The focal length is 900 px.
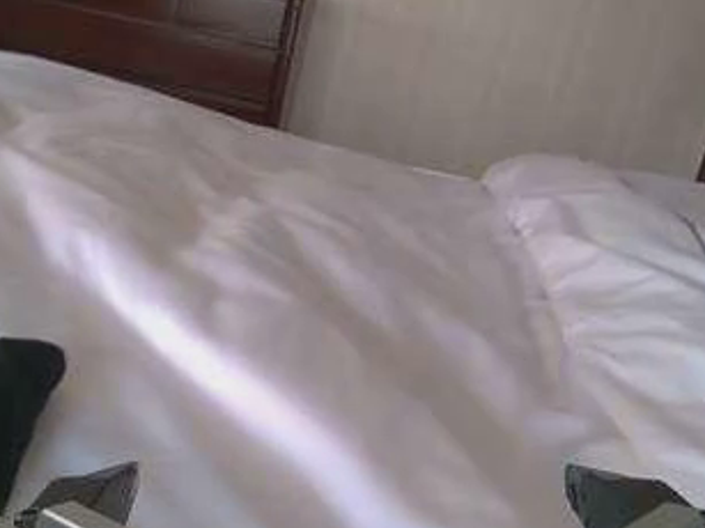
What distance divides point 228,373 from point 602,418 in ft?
0.82

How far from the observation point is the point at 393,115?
3.43 meters

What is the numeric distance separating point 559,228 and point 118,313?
1.830 feet

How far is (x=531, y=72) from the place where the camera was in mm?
3377

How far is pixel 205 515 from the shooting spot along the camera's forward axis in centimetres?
39.5

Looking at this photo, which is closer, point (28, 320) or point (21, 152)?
point (28, 320)

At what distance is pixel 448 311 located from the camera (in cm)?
70.9

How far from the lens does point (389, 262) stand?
30.98 inches

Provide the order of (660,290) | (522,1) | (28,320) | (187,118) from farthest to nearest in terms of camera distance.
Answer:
(522,1) → (187,118) → (660,290) → (28,320)

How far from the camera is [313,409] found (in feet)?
1.54

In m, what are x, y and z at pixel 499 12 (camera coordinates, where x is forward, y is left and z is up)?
(3.330, -0.535, 0.921)

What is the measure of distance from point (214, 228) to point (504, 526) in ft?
1.39

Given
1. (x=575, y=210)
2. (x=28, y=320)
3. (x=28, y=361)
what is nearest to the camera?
(x=28, y=361)

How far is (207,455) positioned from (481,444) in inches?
6.08

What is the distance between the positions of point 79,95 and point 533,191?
25.53 inches

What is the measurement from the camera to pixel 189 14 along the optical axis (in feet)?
9.55

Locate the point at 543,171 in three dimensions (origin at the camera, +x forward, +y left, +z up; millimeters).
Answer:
(1312, -273, 134)

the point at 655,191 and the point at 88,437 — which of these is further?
the point at 655,191

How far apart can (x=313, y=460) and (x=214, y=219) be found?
1.264 feet

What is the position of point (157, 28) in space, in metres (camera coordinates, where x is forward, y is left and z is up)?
(2.921, 0.639, 0.769)

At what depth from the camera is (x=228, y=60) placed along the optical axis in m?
2.94

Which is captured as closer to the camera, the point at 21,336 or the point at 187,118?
the point at 21,336

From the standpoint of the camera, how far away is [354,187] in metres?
1.13
